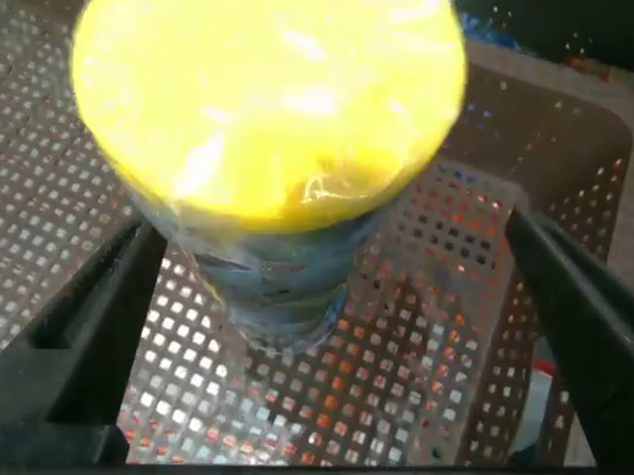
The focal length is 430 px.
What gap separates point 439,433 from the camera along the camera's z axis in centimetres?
25.7

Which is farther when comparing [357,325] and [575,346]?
[357,325]

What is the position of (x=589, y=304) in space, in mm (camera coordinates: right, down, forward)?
(56, 14, 91)

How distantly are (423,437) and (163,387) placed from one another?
0.159 meters

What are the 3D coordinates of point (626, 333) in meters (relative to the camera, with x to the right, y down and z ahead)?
(0.059, 0.018, 0.084)

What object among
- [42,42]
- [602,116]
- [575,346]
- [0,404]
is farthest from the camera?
[42,42]

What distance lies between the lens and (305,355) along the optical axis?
10.60 inches

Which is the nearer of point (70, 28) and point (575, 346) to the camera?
point (575, 346)

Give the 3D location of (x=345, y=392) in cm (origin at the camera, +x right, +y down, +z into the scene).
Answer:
(1.7, 9.5, 26.5)

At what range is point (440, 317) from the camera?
0.281m

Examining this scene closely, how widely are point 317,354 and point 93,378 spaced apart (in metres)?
0.200

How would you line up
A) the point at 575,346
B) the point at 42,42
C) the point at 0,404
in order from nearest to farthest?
the point at 0,404
the point at 575,346
the point at 42,42

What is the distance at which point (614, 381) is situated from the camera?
0.271 feet

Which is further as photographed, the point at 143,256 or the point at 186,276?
the point at 186,276

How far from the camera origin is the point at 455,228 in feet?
0.982

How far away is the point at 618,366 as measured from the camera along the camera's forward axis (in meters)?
0.082

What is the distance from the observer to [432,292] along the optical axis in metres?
0.286

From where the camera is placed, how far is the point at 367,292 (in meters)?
0.284

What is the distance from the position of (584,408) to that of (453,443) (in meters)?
0.186

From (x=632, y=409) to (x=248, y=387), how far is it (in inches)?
8.61

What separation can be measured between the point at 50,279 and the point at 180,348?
98 millimetres

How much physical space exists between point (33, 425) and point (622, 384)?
0.328 feet

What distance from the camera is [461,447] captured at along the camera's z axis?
0.253 metres
